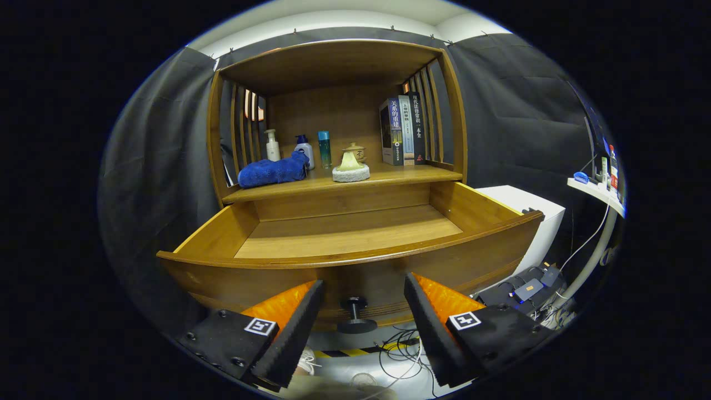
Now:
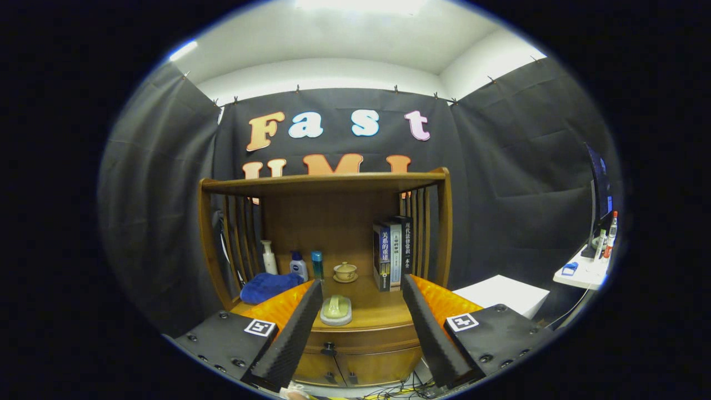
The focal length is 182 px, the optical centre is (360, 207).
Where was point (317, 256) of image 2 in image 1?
[324, 134]
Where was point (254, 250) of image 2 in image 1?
[257, 144]
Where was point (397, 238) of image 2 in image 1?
[406, 107]
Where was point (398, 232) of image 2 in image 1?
[406, 101]
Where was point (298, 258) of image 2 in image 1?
[303, 141]
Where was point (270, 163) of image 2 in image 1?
hidden
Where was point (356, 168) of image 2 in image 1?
hidden
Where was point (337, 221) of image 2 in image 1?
[343, 108]
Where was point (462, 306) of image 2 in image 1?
on the gripper
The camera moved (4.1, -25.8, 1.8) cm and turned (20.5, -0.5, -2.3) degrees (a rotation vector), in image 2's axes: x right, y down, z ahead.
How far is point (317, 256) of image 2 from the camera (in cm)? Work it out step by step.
Same point in image 1: (324, 134)
Lens distortion: too large to triangulate
Estimated depth ≈ 60.1 cm
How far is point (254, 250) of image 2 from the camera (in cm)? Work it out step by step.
Same point in image 1: (257, 144)
Lens distortion: too large to triangulate
Estimated depth ≈ 55.1 cm
